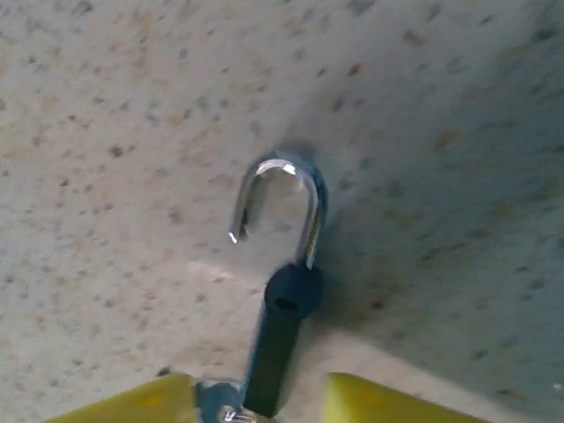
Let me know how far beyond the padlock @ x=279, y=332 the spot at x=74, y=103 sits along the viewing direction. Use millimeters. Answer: about 25 millimetres
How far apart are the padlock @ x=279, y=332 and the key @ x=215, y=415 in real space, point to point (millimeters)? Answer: about 44 millimetres
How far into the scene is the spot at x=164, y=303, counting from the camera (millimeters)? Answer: about 130 millimetres
